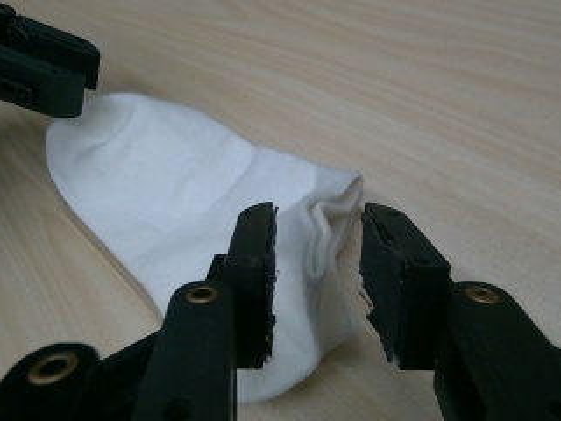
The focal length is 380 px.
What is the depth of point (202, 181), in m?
0.18
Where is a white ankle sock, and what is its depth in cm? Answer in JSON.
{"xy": [158, 174], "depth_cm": 18.3}
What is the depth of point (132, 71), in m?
0.25
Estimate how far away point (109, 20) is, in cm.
29.2
